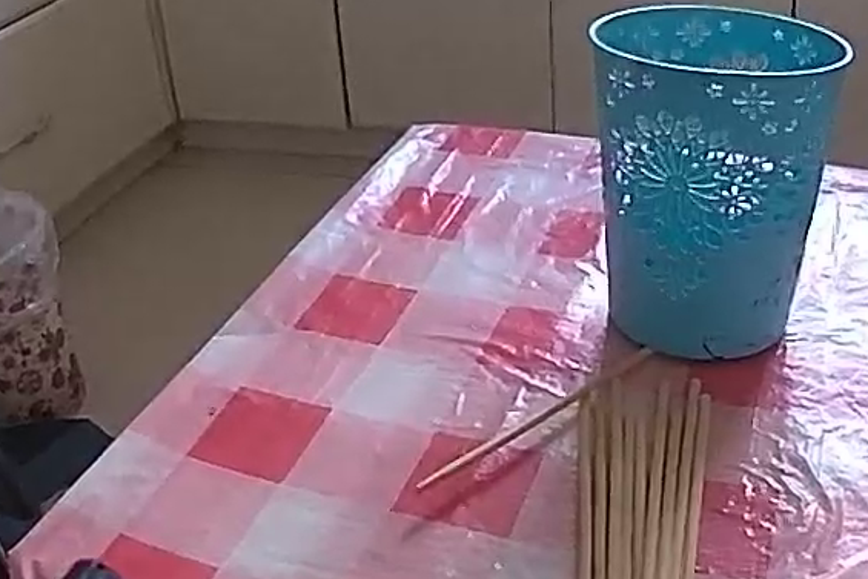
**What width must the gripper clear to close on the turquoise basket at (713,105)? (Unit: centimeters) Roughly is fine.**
10

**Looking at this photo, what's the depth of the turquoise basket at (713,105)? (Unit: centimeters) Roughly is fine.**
40

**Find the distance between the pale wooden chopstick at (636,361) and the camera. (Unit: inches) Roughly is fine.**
19

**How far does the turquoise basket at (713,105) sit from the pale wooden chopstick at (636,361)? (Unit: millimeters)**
150

